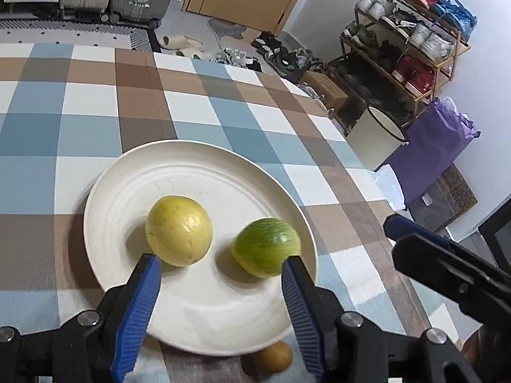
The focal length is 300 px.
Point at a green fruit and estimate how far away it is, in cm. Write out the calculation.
Location: (266, 243)
Edges: (244, 269), (288, 224)
Apparent span = √((288 − 244)² + (269 − 224)²) = 63 px
Physical span ≈ 5.0 cm
Depth = focal length × physical span ÷ apparent span = 300 × 5.0 ÷ 63 = 23.8 cm
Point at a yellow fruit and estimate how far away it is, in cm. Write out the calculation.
Location: (177, 227)
Edges: (148, 215), (209, 246)
Apparent span = √((209 − 148)² + (246 − 215)²) = 68 px
Physical span ≈ 4.7 cm
Depth = focal length × physical span ÷ apparent span = 300 × 4.7 ÷ 68 = 20.7 cm
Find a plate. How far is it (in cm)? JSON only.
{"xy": [212, 308], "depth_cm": 21.1}
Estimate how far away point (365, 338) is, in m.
0.07
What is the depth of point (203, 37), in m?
1.74
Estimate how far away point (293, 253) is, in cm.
22.3
